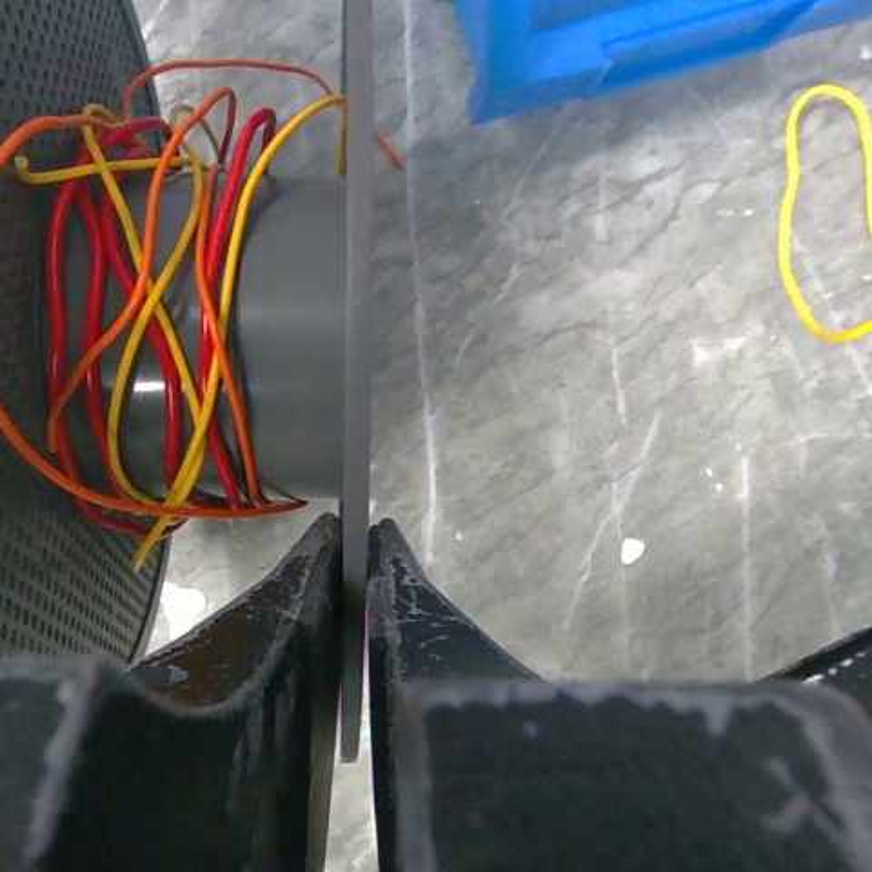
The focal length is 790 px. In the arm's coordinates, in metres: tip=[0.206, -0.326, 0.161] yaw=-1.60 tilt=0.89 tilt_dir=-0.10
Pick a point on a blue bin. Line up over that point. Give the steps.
Blue bin: pixel (560, 49)
Spot straight below the gripper: (340, 485)
Gap right in the image: about 0.066 m
Gap up in the image: about 0.139 m
Image right, in the arm's axes = (cos(yaw), sin(yaw)) = (cos(-1.60), sin(-1.60)) = (-0.029, -1.000)
Image up, in the arm's axes = (-sin(yaw), cos(yaw)) = (1.000, -0.029)
Move = gap right * image right + gap up * image up = 0.066 * (-0.029, -1.000) + 0.139 * (1.000, -0.029) = (0.137, -0.070) m
New position = tip + move = (0.206, -0.326) + (0.137, -0.070) = (0.343, -0.396) m
Length of the move = sqrt(0.137^2 + (-0.070)^2) = 0.154 m
Lined up to begin with (within 0.02 m)? 0.154 >= 0.02, so no
